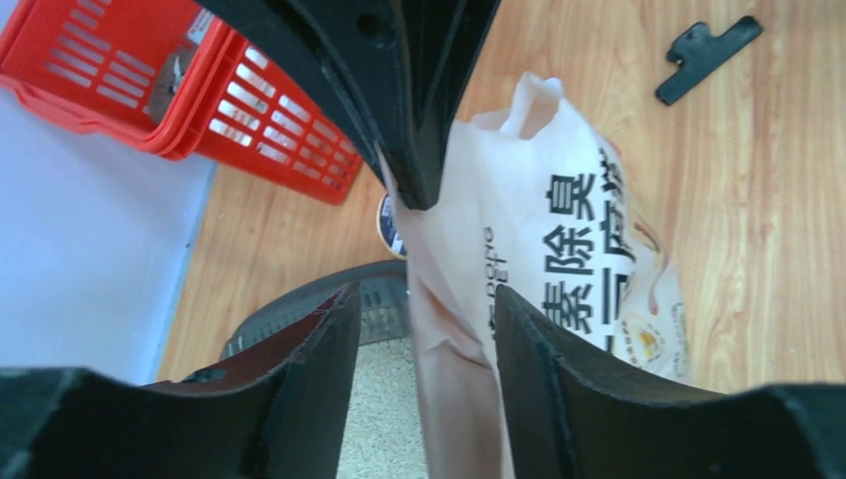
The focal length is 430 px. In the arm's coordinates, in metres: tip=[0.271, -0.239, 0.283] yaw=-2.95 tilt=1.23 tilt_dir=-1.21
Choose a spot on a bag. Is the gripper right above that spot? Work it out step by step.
Bag: at (533, 227)
Spot straight below the gripper: (426, 294)
Offset right in the picture ~ 0.027 m
Offset up in the picture ~ 0.040 m
Picture right, in the arm's axes = (cos(yaw), sin(yaw)) = (cos(-2.95), sin(-2.95)) = (-0.982, -0.190)
Picture up, in the arm's axes = (-sin(yaw), cos(yaw)) = (0.190, -0.982)
Move = offset right * picture right + offset up * picture up = 0.027 * (-0.982, -0.190) + 0.040 * (0.190, -0.982) = (-0.019, -0.044) m
Target = tip + move = (0.271, -0.239) + (-0.019, -0.044) = (0.252, -0.283) m
Distance to move = sqrt((-0.019)**2 + (-0.044)**2) = 0.048 m
Lined up (within 0.02 m)? 0.048 >= 0.02, so no
